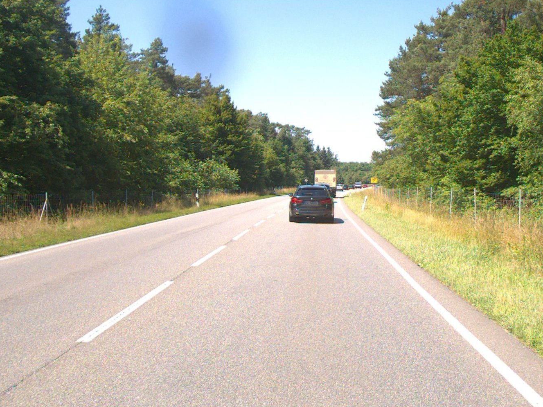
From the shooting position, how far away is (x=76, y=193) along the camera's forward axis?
32.7m

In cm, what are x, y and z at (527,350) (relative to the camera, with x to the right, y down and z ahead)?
(240, 132, 609)

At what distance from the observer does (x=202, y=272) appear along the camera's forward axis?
1163 centimetres

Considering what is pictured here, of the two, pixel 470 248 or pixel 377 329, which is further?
pixel 470 248

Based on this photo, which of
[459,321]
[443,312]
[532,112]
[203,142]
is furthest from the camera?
[203,142]

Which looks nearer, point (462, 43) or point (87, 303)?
point (87, 303)

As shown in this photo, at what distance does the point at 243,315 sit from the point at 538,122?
20149 mm

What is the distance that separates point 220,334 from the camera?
6.93m

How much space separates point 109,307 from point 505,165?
36.9m

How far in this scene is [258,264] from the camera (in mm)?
12935

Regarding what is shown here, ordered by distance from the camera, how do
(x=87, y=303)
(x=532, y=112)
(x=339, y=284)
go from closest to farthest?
1. (x=87, y=303)
2. (x=339, y=284)
3. (x=532, y=112)

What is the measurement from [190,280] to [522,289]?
16.6 feet

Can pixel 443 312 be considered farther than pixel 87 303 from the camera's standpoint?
No

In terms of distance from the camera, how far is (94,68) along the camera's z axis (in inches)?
1642

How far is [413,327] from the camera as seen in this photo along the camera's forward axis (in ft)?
23.5

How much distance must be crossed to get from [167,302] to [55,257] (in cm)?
614

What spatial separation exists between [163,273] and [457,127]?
28.7 m

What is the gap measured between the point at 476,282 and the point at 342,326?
3122 millimetres

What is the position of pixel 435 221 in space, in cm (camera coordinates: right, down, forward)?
(599, 64, 2380)

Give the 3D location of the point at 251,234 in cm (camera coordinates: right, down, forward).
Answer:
(-61, 90, 2016)

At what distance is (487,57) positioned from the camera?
40050mm

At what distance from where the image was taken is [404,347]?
6344 millimetres

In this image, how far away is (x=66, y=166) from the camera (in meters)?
29.8
